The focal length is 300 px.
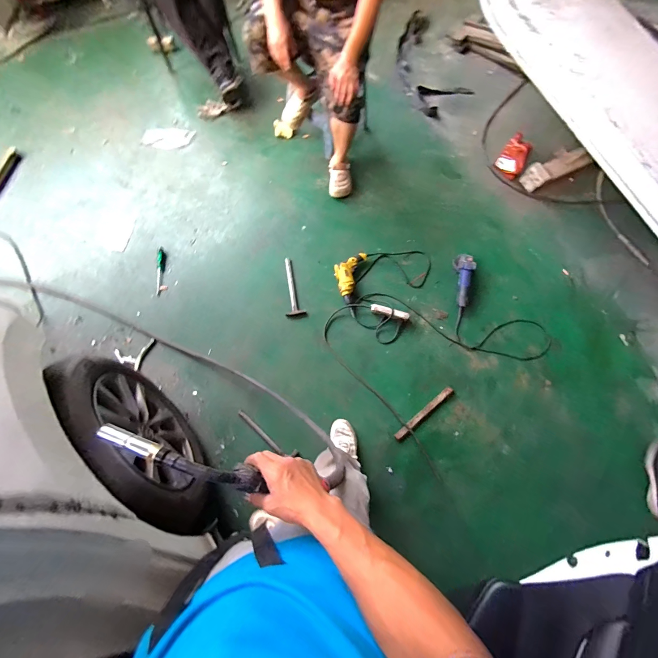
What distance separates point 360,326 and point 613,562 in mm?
1105

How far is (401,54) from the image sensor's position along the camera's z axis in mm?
2190

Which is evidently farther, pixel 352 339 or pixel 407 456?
pixel 352 339

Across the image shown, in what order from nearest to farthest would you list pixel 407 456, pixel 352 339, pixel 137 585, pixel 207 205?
1. pixel 137 585
2. pixel 407 456
3. pixel 352 339
4. pixel 207 205

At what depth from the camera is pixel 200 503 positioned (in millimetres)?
1048

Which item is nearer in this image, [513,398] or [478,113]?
[513,398]

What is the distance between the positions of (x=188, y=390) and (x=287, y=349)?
18.72 inches

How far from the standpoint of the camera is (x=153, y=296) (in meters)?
1.502

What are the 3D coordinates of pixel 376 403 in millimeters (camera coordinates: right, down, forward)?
(210, 332, 1357)

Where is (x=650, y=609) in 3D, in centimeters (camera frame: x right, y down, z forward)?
(32.0, 27.9, 30.3)

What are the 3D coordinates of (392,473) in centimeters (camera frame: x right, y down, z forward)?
(25.9, 58.9, 124.3)

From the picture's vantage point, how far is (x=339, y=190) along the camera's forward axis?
1.664 meters

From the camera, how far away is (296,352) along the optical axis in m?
1.423

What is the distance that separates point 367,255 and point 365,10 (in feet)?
3.030

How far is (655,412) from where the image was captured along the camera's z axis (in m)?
1.337

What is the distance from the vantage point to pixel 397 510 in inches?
46.75

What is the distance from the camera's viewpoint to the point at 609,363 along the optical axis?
4.807ft

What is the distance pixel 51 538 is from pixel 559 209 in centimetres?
260.7

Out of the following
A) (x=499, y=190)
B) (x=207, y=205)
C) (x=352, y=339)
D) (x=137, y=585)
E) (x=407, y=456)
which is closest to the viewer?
(x=137, y=585)

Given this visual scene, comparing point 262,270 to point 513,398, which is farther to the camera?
point 262,270

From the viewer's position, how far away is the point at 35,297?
5.062ft

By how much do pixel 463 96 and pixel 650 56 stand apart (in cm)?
95.3

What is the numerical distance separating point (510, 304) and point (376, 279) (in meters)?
0.699
